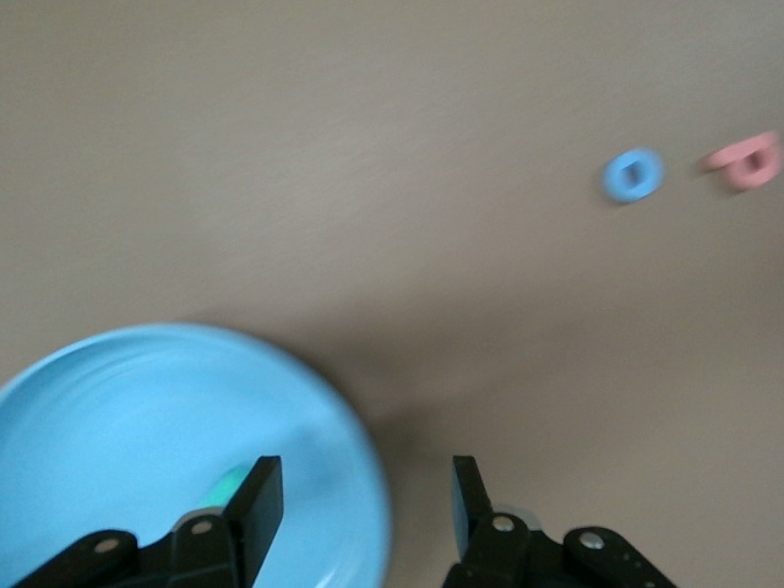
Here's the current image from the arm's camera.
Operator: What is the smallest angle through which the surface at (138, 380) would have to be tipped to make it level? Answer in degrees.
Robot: 10
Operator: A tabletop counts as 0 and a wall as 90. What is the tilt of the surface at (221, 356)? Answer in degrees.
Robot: 30
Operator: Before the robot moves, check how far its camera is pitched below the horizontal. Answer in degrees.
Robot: 85
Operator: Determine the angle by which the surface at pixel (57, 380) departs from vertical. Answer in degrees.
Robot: 59
